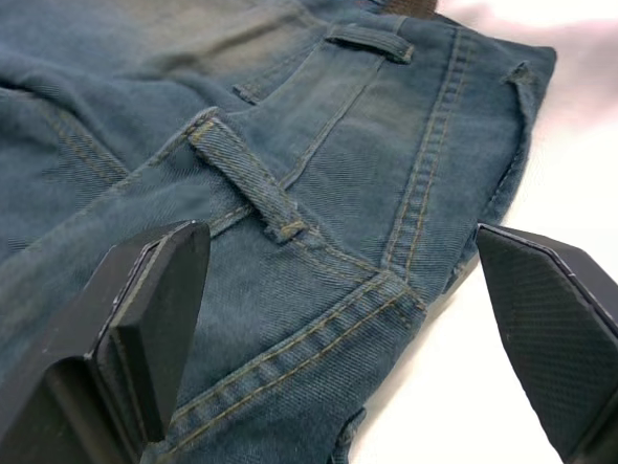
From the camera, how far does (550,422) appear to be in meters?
0.07

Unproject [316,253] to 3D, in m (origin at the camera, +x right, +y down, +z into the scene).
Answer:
(0.003, 0.010, 0.181)

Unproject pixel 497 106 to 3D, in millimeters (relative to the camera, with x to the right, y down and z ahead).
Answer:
(112, -75, 244)

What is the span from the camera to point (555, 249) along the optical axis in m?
0.08

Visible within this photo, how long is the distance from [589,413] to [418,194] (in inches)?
5.90

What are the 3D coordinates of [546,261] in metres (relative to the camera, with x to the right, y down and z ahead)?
(0.043, 0.005, 0.074)

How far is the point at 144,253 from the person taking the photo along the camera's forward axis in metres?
0.07

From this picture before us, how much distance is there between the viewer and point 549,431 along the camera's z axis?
0.07m

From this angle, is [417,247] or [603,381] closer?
[603,381]

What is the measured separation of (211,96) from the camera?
0.25 m

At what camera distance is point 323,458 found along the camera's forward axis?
13.9cm

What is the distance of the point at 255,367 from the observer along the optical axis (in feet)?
0.49

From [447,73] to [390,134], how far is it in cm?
7.1

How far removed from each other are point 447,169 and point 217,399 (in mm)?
157

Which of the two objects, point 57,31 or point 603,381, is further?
point 57,31

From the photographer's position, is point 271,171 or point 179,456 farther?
point 271,171

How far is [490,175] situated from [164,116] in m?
0.18

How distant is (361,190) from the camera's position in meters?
0.21

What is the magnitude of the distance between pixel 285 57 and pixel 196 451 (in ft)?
0.80

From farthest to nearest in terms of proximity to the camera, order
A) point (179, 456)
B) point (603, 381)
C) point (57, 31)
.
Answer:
point (57, 31) → point (179, 456) → point (603, 381)

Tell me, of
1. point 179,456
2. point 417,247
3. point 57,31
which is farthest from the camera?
point 57,31

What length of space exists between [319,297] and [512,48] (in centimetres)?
24.1

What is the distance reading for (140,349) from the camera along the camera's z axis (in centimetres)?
6.2
